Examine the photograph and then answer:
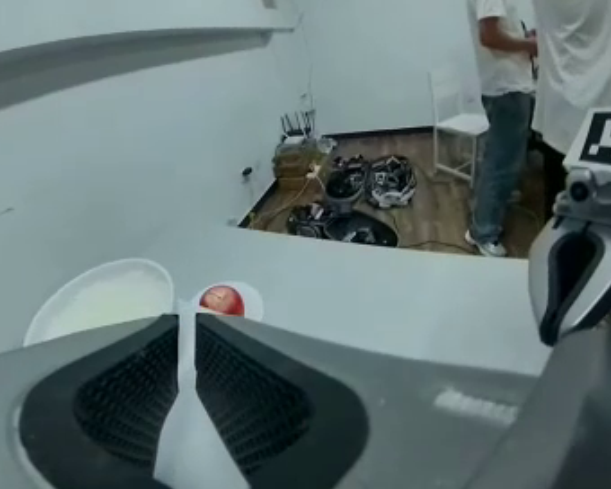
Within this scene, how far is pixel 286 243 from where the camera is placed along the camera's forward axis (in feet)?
2.266

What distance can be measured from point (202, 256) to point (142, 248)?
0.744 m

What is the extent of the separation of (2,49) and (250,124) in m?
1.847

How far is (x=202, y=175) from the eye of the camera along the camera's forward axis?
1576 millimetres

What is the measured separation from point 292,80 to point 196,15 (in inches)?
68.36

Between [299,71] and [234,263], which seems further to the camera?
[299,71]

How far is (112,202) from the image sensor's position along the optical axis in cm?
99.4

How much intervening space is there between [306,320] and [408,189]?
1877 millimetres

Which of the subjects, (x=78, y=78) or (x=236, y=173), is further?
(x=236, y=173)

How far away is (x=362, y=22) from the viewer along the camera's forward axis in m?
2.569

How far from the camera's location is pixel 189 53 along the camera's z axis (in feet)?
4.284

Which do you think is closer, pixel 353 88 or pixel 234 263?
pixel 234 263

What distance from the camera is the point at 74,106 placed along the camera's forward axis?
0.724 metres

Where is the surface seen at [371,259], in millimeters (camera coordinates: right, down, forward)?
(137, 33, 611)

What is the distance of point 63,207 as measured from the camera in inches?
30.40

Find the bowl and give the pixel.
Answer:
[97,302]

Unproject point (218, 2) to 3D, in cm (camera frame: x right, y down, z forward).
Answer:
(-45.5, -162.0, 132.6)

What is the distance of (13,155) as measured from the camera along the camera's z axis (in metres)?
0.540
